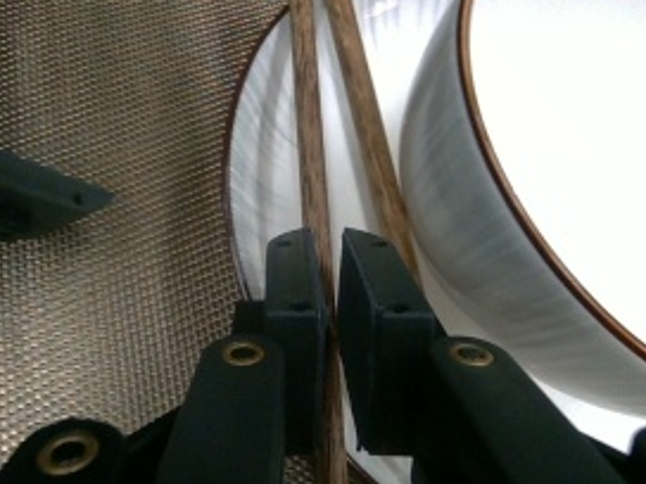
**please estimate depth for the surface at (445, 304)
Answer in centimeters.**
10.6 centimeters

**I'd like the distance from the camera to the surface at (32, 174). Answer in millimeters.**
105 millimeters

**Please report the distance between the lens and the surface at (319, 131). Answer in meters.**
0.129 meters

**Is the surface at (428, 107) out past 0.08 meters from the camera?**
Yep

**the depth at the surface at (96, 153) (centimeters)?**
14.6 centimeters

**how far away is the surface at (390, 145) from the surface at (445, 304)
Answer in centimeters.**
4.7 centimeters

